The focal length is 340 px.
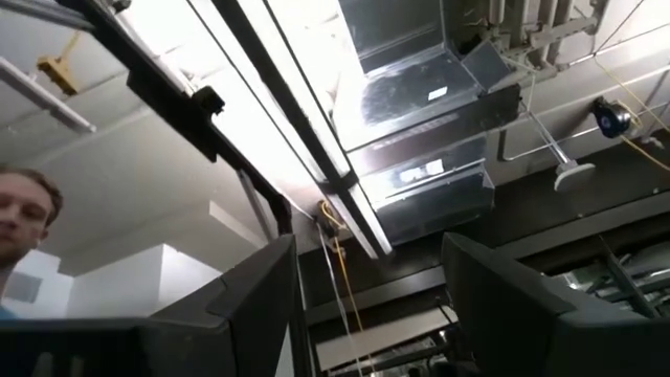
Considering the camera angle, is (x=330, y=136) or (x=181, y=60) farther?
(x=181, y=60)

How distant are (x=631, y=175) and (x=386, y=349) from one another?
3346 millimetres

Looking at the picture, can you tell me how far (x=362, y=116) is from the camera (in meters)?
2.12

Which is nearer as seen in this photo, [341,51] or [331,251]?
[341,51]

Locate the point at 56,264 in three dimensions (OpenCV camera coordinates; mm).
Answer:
(-2793, 734, 3296)

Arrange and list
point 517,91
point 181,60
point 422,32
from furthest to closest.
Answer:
point 517,91, point 181,60, point 422,32

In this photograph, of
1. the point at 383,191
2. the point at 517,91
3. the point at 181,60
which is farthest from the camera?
the point at 383,191

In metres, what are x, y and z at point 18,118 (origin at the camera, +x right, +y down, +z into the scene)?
(-2.015, -0.439, 2.104)

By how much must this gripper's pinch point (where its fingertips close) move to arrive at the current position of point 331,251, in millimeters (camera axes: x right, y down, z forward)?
(-133, 740, 4031)

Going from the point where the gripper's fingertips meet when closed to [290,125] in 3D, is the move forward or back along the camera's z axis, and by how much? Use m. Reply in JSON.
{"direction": "forward", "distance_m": 1.374}

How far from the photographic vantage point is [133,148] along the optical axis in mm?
2471

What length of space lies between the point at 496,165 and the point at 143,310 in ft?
12.64

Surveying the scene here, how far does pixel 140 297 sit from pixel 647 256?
511.4 cm

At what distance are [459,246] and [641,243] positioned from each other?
4679 mm

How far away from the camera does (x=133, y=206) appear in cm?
295.9

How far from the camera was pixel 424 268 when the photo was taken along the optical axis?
3839 mm

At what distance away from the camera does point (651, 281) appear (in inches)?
135.37

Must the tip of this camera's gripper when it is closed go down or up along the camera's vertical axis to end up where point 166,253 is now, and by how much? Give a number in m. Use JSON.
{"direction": "down", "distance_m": 0.631}

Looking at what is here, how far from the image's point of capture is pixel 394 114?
2.15m

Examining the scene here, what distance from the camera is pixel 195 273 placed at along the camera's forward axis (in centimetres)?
368.2

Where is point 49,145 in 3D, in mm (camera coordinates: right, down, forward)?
(-1992, -302, 2300)

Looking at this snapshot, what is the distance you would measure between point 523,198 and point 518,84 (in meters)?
2.04

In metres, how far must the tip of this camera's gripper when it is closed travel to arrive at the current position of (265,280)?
0.04

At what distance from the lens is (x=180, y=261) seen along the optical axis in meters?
3.55

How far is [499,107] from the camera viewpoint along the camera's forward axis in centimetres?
236.6

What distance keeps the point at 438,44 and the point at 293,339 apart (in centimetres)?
138.0

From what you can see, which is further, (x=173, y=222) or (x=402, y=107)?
(x=173, y=222)
